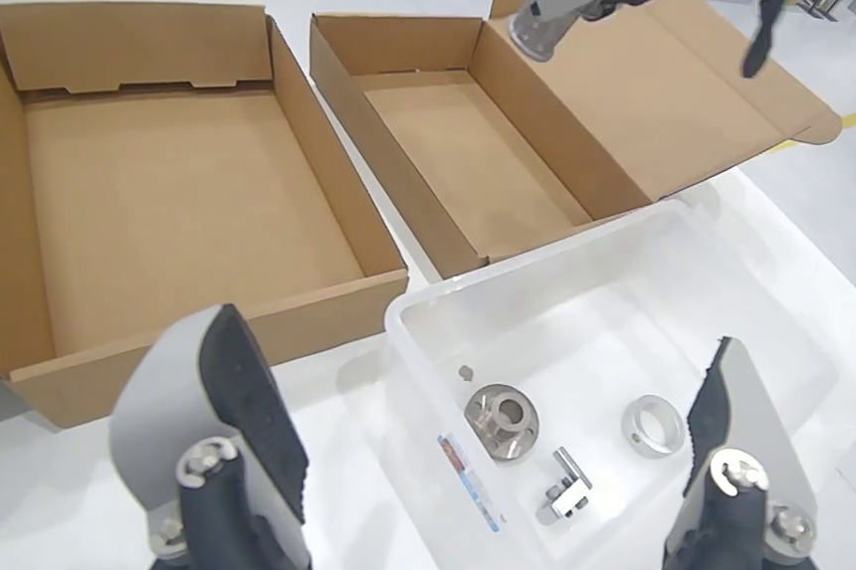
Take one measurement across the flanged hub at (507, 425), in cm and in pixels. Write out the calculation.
Real span ≈ 5.7 cm
Edges: (483, 387), (526, 453)
Span in pixels = √((526 − 483)² + (453 − 387)²) = 79 px
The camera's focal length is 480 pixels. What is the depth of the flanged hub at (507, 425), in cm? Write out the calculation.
Depth = focal length × real span ÷ span in pixels = 480 × 5.7 ÷ 79 = 34.6 cm
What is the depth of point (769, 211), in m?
0.616
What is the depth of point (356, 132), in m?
0.428
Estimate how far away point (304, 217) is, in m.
0.392
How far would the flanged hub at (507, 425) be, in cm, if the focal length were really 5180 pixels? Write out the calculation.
Depth = focal length × real span ÷ span in pixels = 5180 × 5.7 ÷ 79 = 373.7 cm
